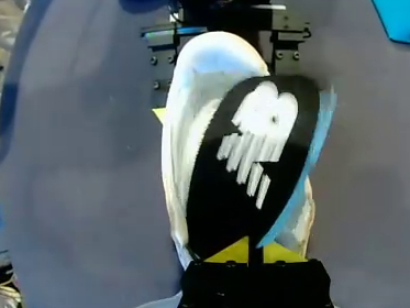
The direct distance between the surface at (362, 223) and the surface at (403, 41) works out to 0.254 meters.
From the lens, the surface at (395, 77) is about 0.204 meters away.
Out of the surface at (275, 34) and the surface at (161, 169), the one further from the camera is the surface at (161, 169).
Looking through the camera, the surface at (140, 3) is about 0.262 meters away.
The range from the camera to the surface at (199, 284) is 0.077 meters.
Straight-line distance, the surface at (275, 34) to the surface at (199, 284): 0.167 meters.
